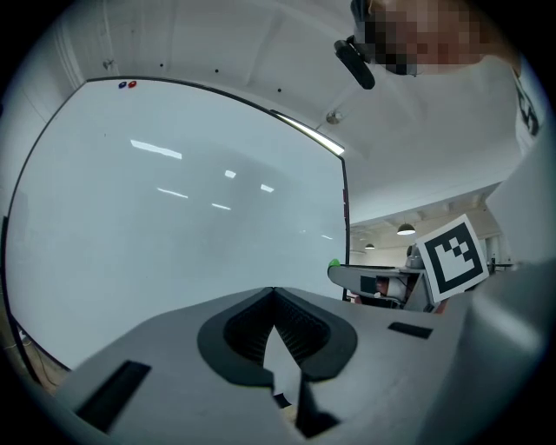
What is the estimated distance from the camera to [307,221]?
0.355 metres

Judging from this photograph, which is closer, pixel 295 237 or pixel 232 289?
pixel 232 289

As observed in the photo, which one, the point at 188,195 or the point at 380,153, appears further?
the point at 380,153

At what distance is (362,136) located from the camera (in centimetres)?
203.4

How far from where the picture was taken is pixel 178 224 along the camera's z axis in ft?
0.679

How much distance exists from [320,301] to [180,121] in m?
0.426

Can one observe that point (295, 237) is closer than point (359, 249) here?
Yes

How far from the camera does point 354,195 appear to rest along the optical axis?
282.5 centimetres

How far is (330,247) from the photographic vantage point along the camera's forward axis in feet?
1.256

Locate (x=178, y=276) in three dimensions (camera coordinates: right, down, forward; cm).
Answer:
(-17.6, 9.7, 19.1)

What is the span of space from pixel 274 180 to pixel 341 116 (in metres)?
1.647

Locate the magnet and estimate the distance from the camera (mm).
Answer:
(335, 262), 192 mm

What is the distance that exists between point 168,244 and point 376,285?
12.50 inches

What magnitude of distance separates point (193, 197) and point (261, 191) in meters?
0.147

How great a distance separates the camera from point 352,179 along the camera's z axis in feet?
9.379

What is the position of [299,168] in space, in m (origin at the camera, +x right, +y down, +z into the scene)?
(0.065, -0.164, 0.376)

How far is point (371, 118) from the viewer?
64.41 inches

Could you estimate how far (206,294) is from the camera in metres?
0.208
